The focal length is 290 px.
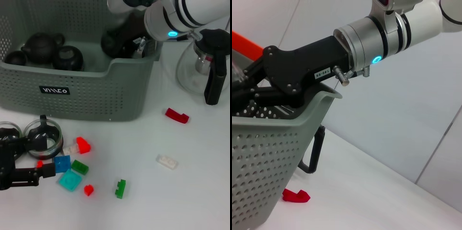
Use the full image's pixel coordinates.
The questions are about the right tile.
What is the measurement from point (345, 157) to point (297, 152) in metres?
0.478

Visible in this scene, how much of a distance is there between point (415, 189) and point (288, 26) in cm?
64.4

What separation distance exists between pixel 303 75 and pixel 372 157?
0.637 m

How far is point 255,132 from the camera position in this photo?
24.1 centimetres

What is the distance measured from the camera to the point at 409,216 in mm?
634

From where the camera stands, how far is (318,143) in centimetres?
52.0

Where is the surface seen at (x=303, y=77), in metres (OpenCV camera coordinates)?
(-0.050, -0.043, 0.334)

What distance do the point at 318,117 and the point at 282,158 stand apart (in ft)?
0.206

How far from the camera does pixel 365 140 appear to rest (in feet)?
3.113

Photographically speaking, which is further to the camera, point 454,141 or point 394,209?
point 454,141

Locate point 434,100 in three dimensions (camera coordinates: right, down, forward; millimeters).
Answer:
(259, -43, 875)

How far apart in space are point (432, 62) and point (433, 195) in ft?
1.292

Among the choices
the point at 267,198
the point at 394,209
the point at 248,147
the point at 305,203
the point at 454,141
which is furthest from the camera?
the point at 454,141

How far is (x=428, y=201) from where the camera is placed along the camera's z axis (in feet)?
2.645

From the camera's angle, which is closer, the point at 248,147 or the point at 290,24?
the point at 248,147

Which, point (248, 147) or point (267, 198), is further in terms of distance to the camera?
point (267, 198)

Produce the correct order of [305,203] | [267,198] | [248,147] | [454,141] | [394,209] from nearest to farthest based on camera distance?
[248,147] → [267,198] → [305,203] → [394,209] → [454,141]

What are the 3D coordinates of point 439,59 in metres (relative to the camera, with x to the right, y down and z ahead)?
(0.271, -0.162, 0.868)

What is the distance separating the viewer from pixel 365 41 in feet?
1.160

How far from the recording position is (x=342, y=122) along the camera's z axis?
97.5cm

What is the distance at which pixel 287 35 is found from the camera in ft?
3.189

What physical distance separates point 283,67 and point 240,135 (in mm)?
131

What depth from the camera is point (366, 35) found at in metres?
0.354
